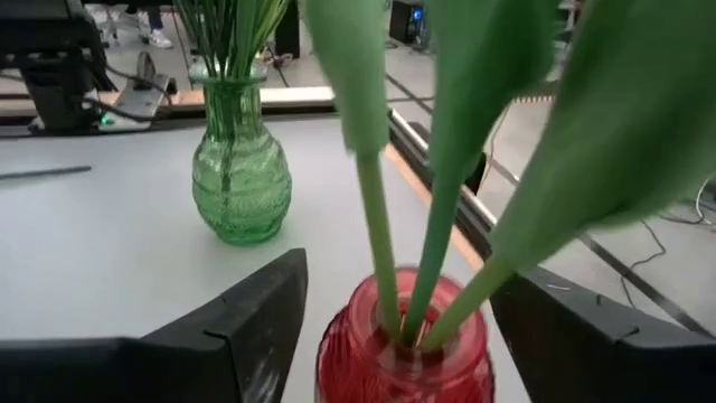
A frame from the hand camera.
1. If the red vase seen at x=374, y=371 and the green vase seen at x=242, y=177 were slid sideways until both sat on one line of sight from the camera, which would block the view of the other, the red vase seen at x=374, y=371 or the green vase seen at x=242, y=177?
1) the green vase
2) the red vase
2) the red vase
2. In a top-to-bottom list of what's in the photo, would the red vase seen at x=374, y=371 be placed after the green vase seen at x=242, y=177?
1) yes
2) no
1) yes
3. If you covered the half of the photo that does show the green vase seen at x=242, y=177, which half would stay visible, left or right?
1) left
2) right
2) right
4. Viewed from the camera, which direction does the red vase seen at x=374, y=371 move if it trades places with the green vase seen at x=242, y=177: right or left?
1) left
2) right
1) left
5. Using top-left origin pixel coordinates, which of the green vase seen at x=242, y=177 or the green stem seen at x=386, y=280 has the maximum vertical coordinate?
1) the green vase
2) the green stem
2) the green stem
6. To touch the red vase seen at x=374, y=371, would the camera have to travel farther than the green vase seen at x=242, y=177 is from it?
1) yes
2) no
2) no
